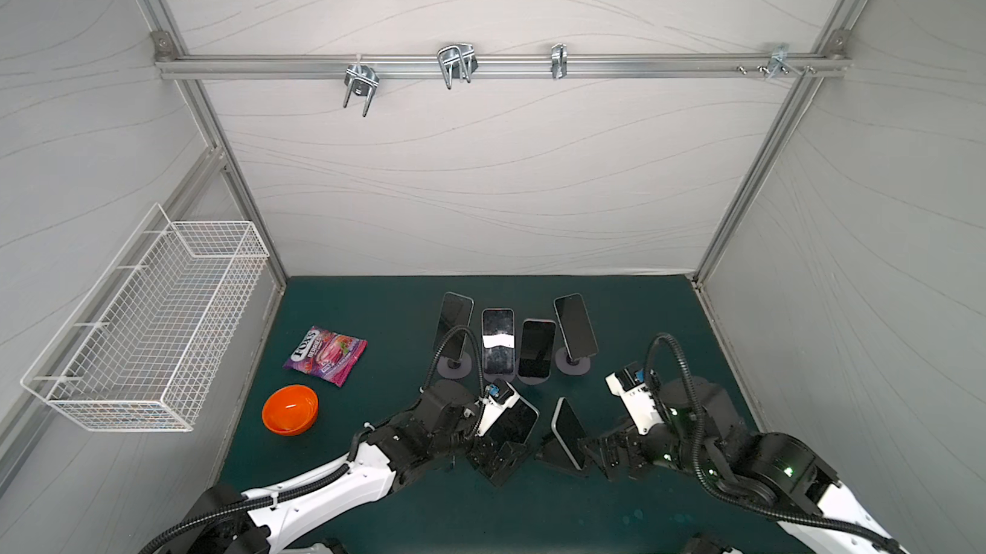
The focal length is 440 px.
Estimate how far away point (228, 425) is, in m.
1.008
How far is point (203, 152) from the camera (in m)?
0.922
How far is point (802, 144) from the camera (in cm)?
91.2
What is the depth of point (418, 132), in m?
0.950
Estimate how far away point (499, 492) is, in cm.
87.1
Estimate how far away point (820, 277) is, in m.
0.860
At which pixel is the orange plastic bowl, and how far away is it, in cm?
(291, 409), 95.1 cm
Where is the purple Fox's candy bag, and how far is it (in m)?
(325, 355), 1.043 m
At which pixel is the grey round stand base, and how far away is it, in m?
(447, 367), 1.055 m
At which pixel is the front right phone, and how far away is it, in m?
(563, 417), 0.779 m
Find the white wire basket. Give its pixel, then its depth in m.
(160, 325), 0.728 m
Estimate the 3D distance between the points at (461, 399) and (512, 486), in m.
0.325
